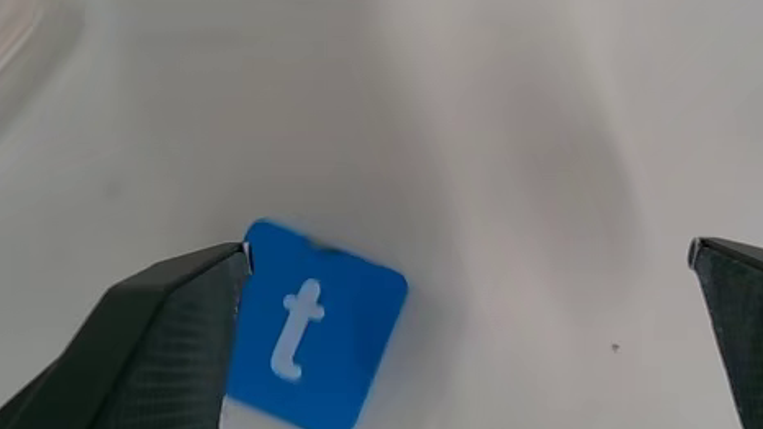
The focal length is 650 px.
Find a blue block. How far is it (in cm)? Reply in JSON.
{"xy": [318, 311], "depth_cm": 12.2}
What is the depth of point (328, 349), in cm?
12.1
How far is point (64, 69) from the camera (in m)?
0.141
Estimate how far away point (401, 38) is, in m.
0.147
